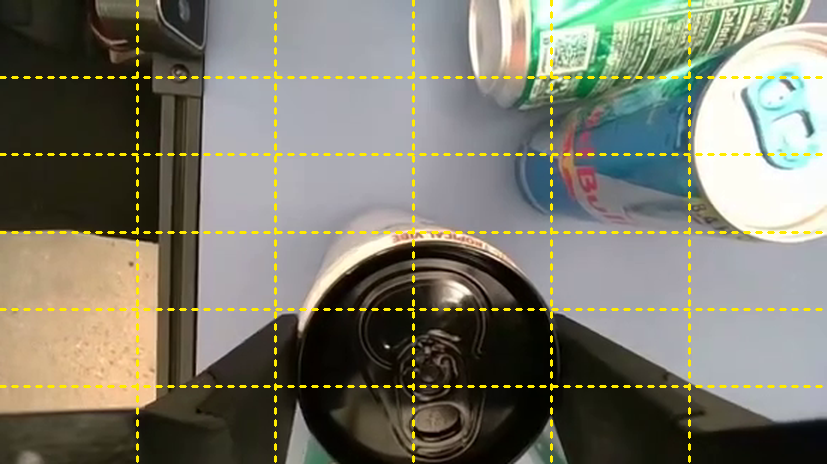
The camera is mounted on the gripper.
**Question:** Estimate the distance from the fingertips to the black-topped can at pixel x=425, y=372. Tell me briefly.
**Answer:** Close to 16 mm.

